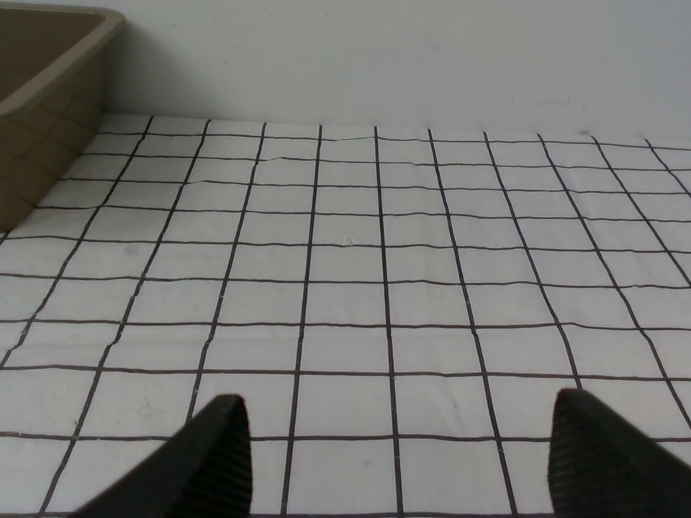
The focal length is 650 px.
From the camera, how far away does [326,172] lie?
0.505 metres

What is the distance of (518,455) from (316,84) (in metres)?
0.369

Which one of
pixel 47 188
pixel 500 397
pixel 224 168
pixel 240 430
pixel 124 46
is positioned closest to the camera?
pixel 240 430

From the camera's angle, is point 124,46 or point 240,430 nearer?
point 240,430

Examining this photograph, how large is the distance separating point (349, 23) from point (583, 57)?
191 mm

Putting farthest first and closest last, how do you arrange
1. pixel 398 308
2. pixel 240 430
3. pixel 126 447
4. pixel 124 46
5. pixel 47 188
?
1. pixel 124 46
2. pixel 47 188
3. pixel 398 308
4. pixel 126 447
5. pixel 240 430

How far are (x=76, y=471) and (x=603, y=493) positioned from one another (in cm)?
24.9

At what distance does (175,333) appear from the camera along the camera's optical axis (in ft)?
1.168

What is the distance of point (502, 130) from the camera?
56.8 centimetres

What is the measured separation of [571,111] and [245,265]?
322 millimetres

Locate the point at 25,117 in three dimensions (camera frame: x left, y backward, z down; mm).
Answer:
(194, -412, -86)

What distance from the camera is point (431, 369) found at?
335mm

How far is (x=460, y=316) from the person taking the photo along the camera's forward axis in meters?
0.369

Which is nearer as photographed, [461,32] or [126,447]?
[126,447]

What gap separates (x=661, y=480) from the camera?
3.22 inches

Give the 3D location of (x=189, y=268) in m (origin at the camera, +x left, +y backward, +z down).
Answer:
(0.094, -0.403, 0.006)

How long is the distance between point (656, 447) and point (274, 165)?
44.4 centimetres

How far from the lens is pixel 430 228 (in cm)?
44.5

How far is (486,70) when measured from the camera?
53.9 cm

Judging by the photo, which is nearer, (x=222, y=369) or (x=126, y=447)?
(x=126, y=447)

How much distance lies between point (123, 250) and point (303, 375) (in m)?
0.158

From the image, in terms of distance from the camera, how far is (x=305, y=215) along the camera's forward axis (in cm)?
45.4

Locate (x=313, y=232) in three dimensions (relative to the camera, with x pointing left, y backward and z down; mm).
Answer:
(21, -439, -18)
